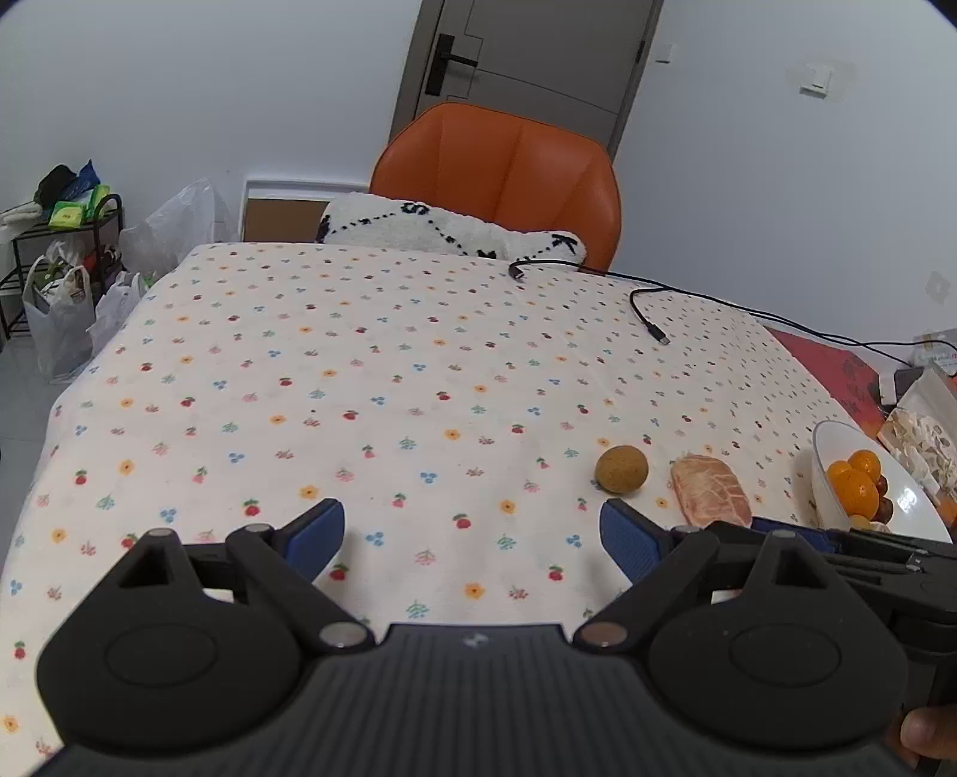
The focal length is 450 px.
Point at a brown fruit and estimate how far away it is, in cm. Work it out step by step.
Location: (621, 470)
Edge pixels: (608, 493), (634, 447)
Span in the image = sqrt((634 - 608)^2 + (493 - 447)^2) = 53 px
Physical span ≈ 2.7 cm
Distance from the camera = focal length * physical span / span in the image = 450 * 2.7 / 53 = 22.9 cm
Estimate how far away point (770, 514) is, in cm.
23.5
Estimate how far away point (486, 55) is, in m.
1.20
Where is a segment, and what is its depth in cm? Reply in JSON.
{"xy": [710, 492], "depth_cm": 21.2}
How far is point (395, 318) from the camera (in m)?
0.31
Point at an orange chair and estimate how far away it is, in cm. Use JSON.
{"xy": [497, 180], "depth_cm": 80.5}
